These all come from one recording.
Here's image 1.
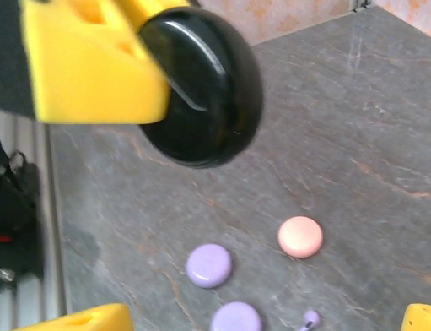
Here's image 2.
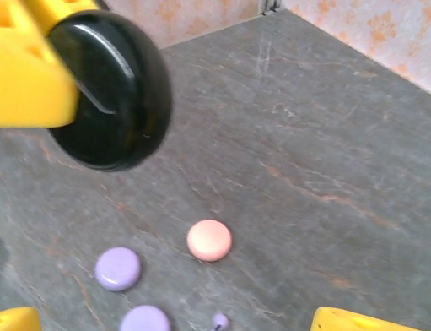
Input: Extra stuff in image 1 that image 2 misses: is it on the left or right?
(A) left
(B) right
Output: A
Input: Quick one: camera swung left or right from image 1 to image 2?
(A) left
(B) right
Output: B
